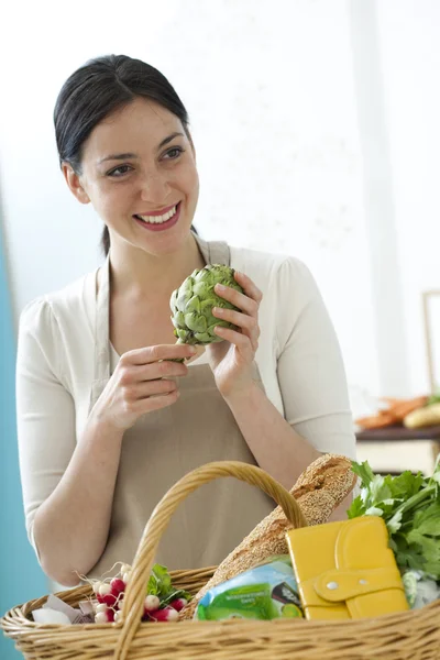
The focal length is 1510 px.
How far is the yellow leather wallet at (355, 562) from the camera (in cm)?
118.7
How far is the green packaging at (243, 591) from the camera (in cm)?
119.3
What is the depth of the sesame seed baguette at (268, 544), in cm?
135.1
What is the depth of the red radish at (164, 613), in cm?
127.7
